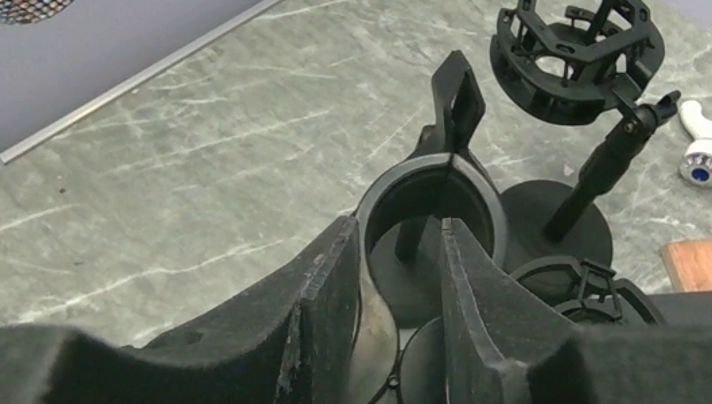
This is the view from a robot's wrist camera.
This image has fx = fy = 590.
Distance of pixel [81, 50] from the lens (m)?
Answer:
Around 0.524 m
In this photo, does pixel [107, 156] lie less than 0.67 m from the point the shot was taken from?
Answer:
Yes
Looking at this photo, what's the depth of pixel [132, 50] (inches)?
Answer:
Around 22.0 in
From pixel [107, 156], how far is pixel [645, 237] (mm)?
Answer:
Around 465 mm
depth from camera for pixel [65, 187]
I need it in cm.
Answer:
Around 49.6 cm
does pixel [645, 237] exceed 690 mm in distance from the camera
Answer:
No
